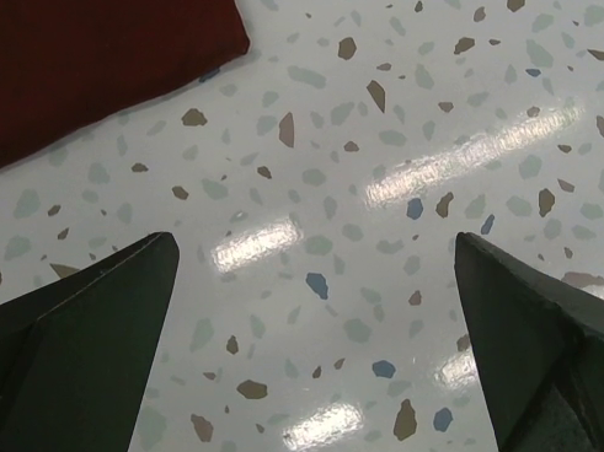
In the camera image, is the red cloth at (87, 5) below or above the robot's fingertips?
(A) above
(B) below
A
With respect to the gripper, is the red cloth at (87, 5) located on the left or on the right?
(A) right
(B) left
B
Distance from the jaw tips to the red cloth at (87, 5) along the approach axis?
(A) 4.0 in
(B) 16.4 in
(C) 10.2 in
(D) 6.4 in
C
